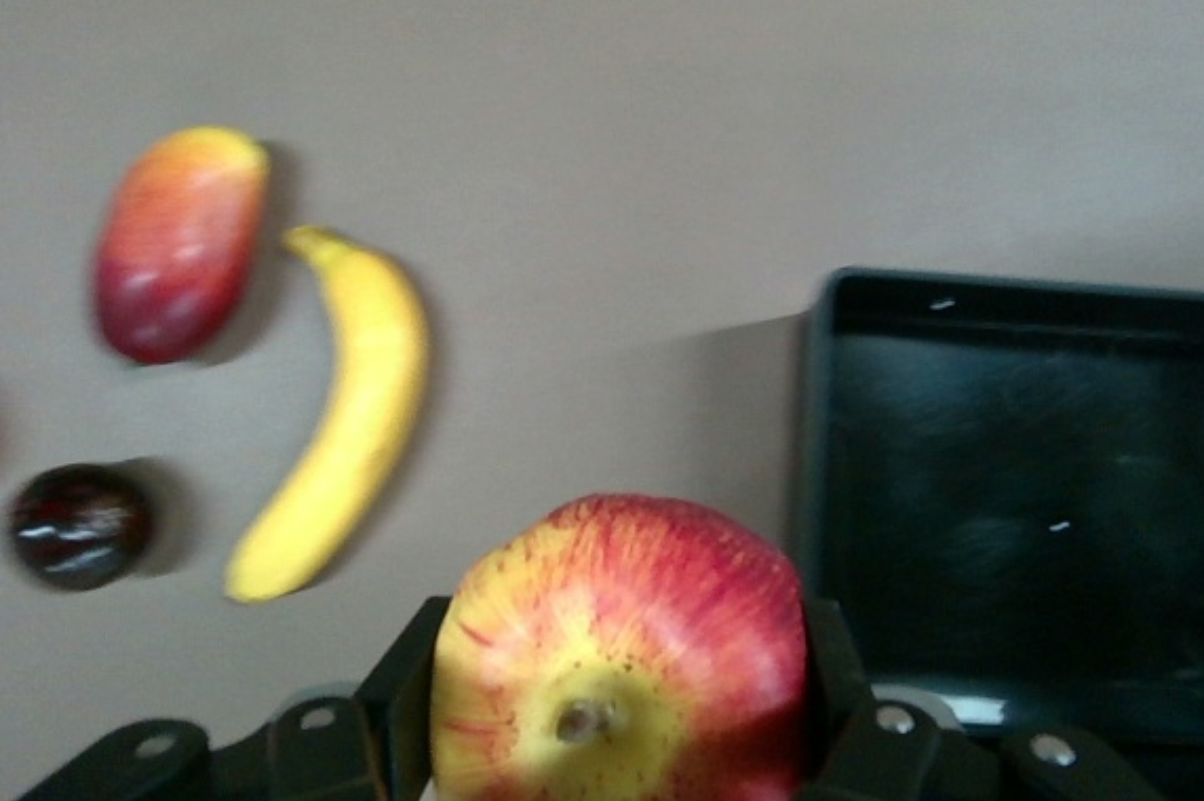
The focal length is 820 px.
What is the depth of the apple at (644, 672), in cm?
13.0
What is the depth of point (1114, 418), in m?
0.441
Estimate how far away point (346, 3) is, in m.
0.435
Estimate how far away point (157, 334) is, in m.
0.380
